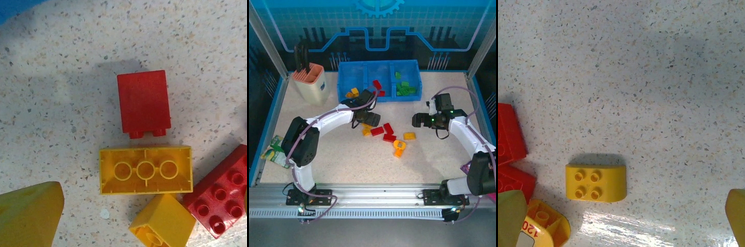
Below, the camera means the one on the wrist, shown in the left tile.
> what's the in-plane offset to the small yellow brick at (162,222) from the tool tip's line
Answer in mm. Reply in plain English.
Move the gripper 7 millimeters to the right and 56 millimeters down.
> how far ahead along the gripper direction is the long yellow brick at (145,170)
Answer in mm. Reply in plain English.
Estimated 47 millimeters.
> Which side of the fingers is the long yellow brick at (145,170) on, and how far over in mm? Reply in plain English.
About 5 millimeters to the left.
